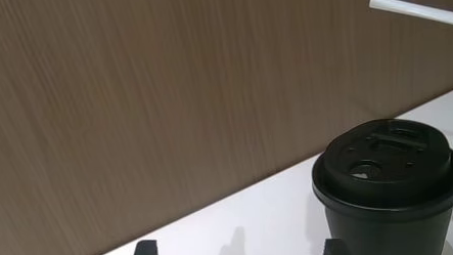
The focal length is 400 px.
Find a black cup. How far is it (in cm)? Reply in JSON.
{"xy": [389, 178], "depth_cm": 21.8}
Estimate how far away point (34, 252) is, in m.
0.360
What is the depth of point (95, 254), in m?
0.390
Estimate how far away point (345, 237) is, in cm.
24.3
